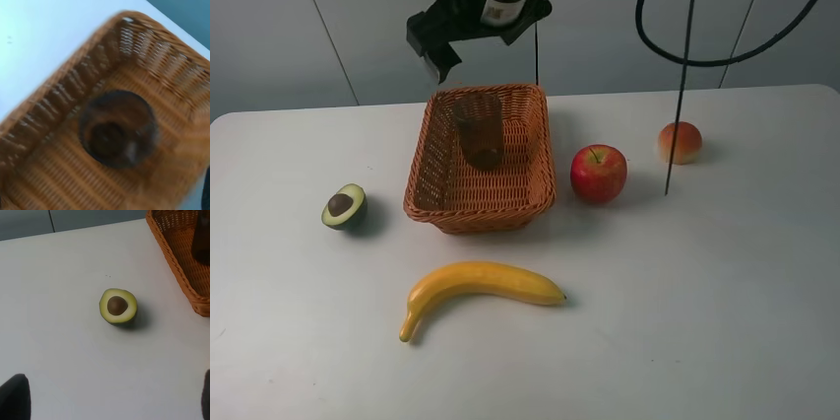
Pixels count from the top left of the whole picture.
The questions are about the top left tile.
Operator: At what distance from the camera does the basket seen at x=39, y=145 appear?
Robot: ~32.7 cm
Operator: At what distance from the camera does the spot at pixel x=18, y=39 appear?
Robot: ~36.4 cm
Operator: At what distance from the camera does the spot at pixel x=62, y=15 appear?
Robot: ~37.8 cm
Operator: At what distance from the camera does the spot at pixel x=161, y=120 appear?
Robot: ~34.9 cm
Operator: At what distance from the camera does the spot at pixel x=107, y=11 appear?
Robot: ~38.7 cm
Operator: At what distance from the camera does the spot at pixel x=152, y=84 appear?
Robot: ~35.7 cm
